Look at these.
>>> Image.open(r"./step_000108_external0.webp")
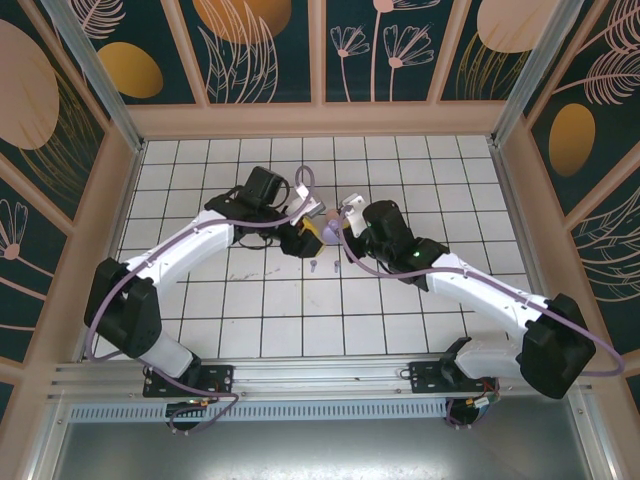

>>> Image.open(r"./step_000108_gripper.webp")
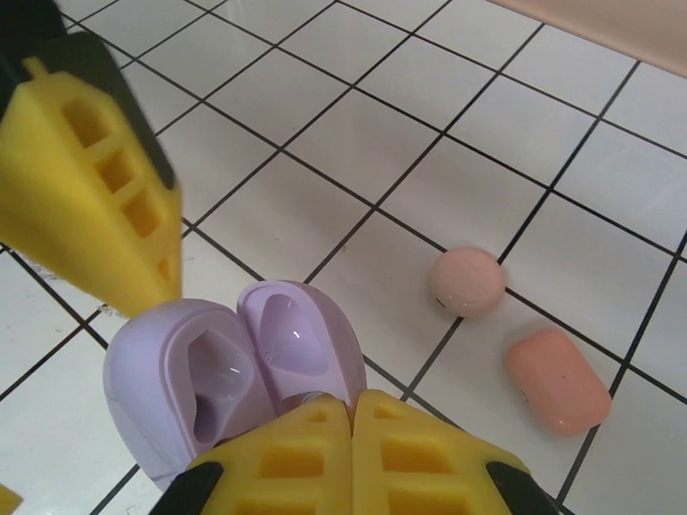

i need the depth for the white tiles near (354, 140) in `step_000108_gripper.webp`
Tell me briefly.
Roughly 36.6 cm.

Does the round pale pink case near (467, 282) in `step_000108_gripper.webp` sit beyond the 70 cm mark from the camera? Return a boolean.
false

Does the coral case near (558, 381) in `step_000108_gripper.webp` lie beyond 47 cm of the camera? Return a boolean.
false

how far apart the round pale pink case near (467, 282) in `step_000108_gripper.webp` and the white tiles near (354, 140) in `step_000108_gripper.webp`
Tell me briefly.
Around 16.4 cm.

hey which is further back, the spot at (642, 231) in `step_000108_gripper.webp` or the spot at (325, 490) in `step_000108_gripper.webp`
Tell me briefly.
My answer is the spot at (642, 231) in `step_000108_gripper.webp`.

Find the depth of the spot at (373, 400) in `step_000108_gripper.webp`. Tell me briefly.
8.5 cm from the camera.

